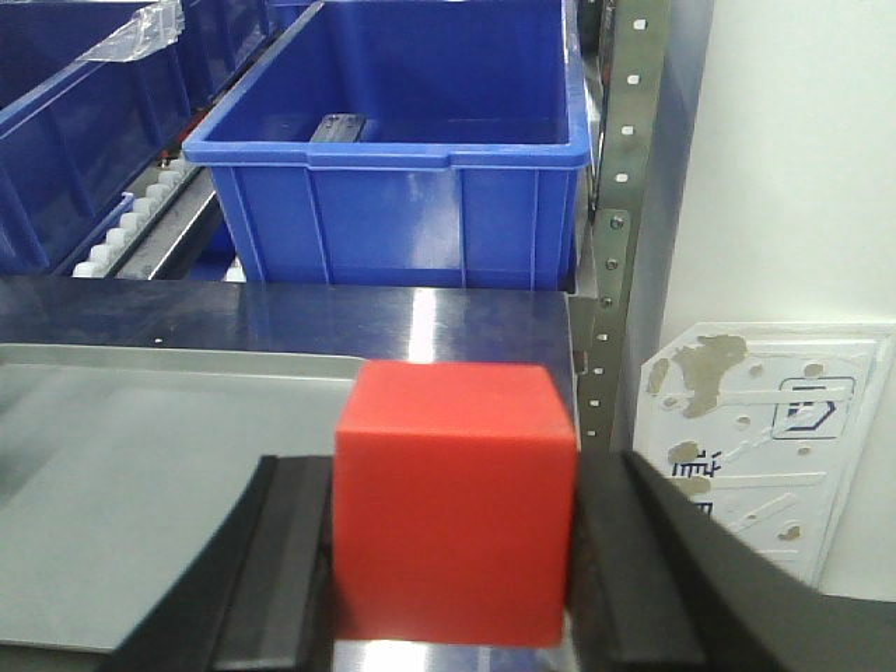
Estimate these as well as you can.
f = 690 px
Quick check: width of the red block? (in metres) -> 0.033 meters
